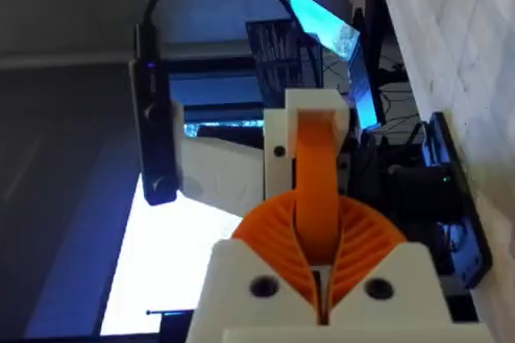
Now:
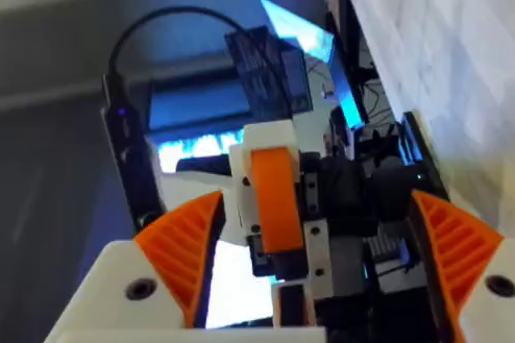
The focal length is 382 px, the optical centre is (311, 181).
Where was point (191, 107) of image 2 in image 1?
[200, 92]
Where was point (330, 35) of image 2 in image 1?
[357, 32]
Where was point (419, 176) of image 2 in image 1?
[445, 179]
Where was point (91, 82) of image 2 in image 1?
[104, 52]
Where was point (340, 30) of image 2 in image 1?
[367, 28]
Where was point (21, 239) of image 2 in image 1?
[13, 201]
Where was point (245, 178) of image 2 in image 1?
[279, 147]
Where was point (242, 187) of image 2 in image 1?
[272, 158]
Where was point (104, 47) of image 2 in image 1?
[122, 20]
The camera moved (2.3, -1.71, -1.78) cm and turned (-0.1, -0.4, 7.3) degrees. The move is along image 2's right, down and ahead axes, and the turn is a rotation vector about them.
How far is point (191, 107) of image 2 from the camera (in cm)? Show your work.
Match in image 1: (200, 92)
Lens distortion: small
Corrected for the turn = (200, 92) rotated by (0.1, 0.4, -7.3) degrees = (192, 106)
Disparity in x = 192 - 191 = 1 px, too small to triangulate
Estimated depth: about 374.0 cm
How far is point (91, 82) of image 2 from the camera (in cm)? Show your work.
Match in image 1: (104, 52)
Lens distortion: small
Corrected for the turn = (104, 52) rotated by (0.1, 0.4, -7.3) degrees = (93, 79)
Disparity in y = 79 - 82 = -3 px, too small to triangulate
Estimated depth: about 355.7 cm
